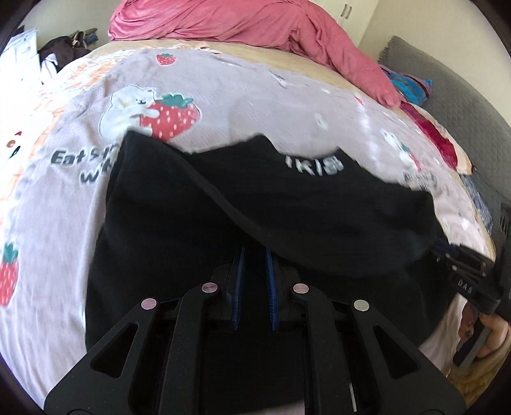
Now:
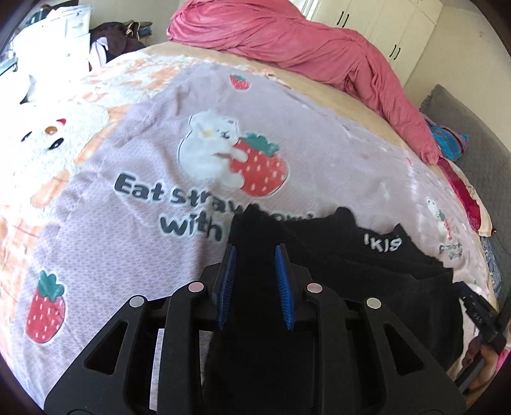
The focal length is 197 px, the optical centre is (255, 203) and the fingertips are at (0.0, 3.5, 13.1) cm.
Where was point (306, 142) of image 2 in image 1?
[226, 92]
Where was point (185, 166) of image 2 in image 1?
[103, 132]
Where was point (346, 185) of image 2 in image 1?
[269, 119]
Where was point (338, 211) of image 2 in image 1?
[252, 138]
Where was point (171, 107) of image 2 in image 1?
[99, 93]
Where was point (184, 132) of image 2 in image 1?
[106, 107]
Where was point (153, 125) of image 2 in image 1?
[85, 111]
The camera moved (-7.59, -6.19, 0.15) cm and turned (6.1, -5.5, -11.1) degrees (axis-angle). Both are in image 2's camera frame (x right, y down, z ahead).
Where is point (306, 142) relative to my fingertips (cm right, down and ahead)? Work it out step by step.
In image 1: (226, 92)
Lens distortion: too large to triangulate
Depth ≈ 32.4 cm
Right of the camera ≈ 9.0 cm
Down from the camera ≈ -10.6 cm
From the fingertips = (right, down, depth) - fingertips = (9.0, -10.6, 32.4) - (0.0, 3.5, 13.1) = (9.0, -14.1, 19.3) cm
Would closing now pinch that exact spot? no
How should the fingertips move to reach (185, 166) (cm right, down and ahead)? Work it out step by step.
In image 1: (103, 132)
Lens distortion: too large to triangulate
Depth ≈ 20.8 cm
Right of the camera ≈ -7.8 cm
Down from the camera ≈ -4.2 cm
From the fingertips = (right, down, depth) - fingertips = (-7.8, -4.2, 20.8) - (0.0, 3.5, 13.1) = (-7.8, -7.7, 7.7) cm
Would closing now pinch that exact spot? no
